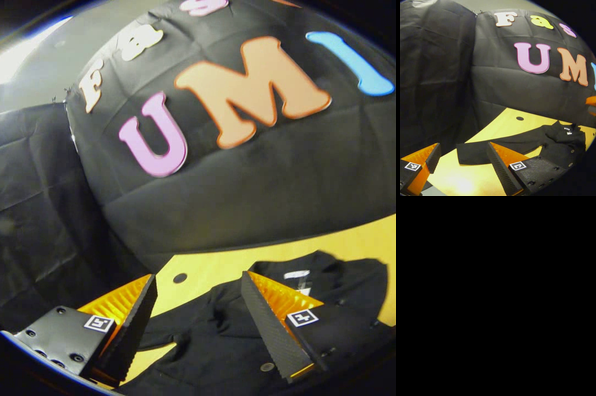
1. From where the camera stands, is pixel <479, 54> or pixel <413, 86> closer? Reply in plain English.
Looking at pixel <479, 54> and pixel <413, 86>, the camera sits closer to pixel <413, 86>.
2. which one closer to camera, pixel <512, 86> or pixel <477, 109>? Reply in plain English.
Of pixel <477, 109> and pixel <512, 86>, the one nearer the lens is pixel <512, 86>.
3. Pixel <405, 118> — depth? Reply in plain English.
Pixel <405, 118> appears at a camera distance of 25.6 cm.
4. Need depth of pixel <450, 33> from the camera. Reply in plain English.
Pixel <450, 33> has a depth from the camera of 45.8 cm.
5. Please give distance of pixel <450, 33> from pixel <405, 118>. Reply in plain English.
distance from pixel <450, 33> to pixel <405, 118> is roughly 70.4 cm
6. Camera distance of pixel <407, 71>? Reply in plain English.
The depth at pixel <407, 71> is 24.2 cm.
